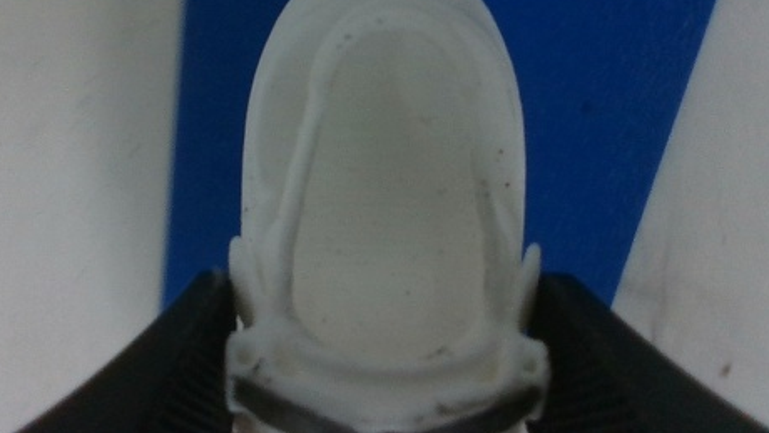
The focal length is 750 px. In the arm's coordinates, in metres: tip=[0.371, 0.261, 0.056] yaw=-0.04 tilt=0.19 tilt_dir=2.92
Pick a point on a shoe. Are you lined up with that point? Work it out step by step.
Shoe: pixel (366, 94)
Going straight down, the gripper lands at: (371, 349)
Error right in the picture: about -0.003 m
Error up in the picture: about 0.037 m
Picture right, in the arm's axes = (cos(yaw), sin(yaw)) = (cos(-0.04), sin(-0.04)) = (0.999, -0.040)
Picture up, in the arm's axes = (-sin(yaw), cos(yaw)) = (0.040, 0.999)
Move = error right * picture right + error up * picture up = -0.003 * (0.999, -0.040) + 0.037 * (0.040, 0.999) = (-0.002, 0.037) m
Target = tip + move = (0.371, 0.261) + (-0.002, 0.037) = (0.369, 0.298) m
Distance to move = sqrt((-0.002)^2 + 0.037^2) = 0.037 m
Lined up (within 0.02 m)? 0.037 >= 0.02, so no
